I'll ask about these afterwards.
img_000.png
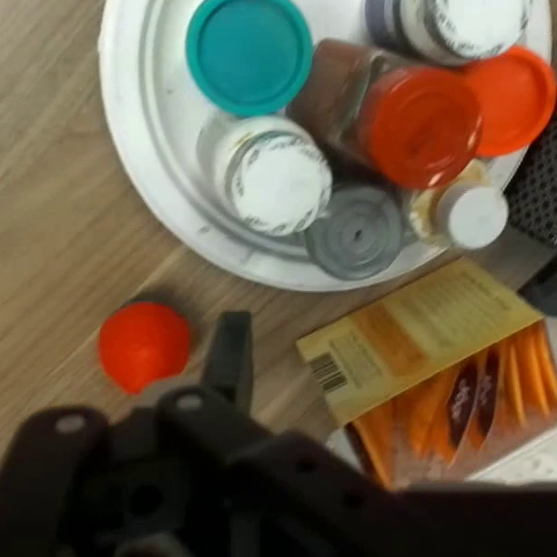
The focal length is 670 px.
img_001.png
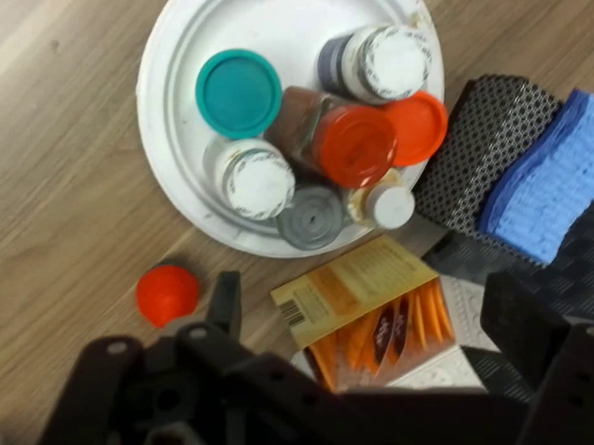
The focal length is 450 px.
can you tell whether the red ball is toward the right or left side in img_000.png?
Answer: left
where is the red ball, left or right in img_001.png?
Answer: left
